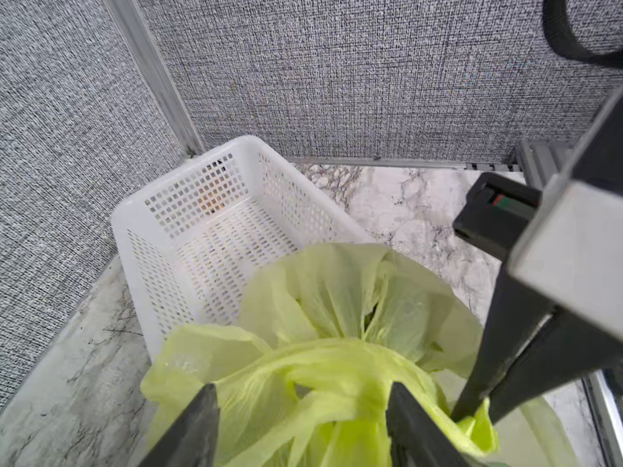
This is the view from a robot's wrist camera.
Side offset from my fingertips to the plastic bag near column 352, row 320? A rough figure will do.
Just about 3 cm to the right.
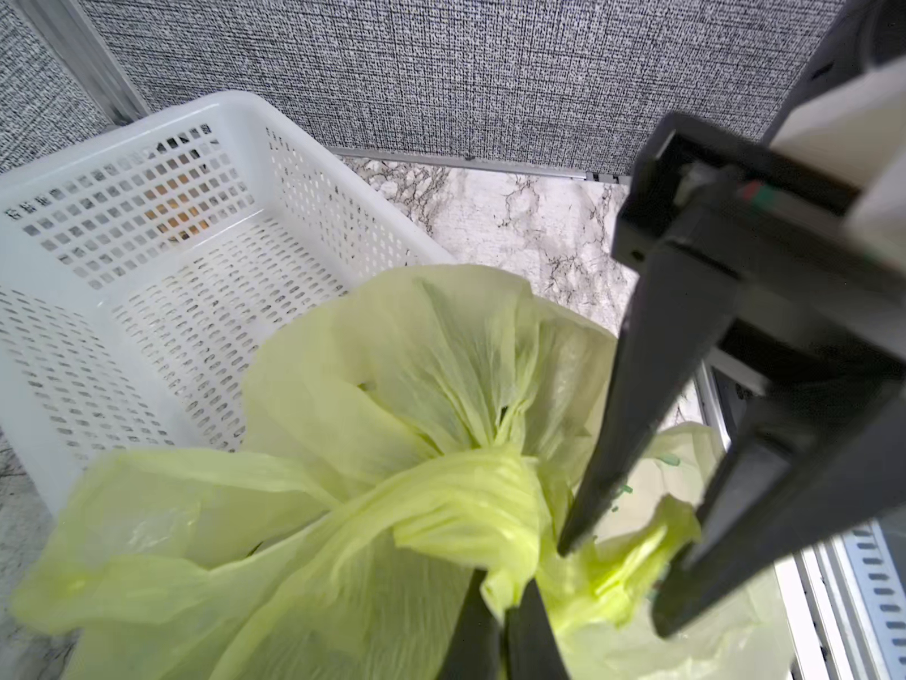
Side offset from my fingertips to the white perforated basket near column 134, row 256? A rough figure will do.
Just about 34 cm to the left.
